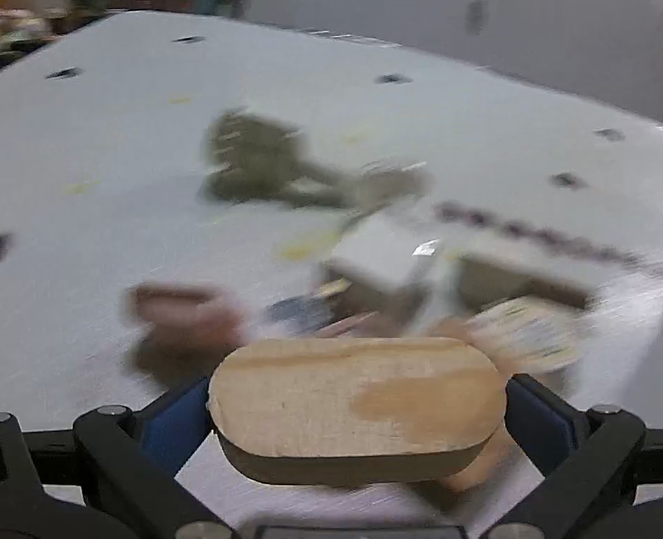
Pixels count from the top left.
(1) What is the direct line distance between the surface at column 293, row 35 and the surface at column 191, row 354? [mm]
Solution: 503 mm.
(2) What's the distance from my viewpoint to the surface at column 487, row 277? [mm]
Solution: 280 mm.
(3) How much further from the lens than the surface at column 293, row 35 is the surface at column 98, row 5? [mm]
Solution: 335 mm.
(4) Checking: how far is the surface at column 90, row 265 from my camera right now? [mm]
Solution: 275 mm.
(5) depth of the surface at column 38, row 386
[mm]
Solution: 212 mm.
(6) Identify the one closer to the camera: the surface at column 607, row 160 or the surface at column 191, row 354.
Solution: The surface at column 191, row 354.
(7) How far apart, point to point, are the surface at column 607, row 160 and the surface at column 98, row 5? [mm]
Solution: 1023 mm.
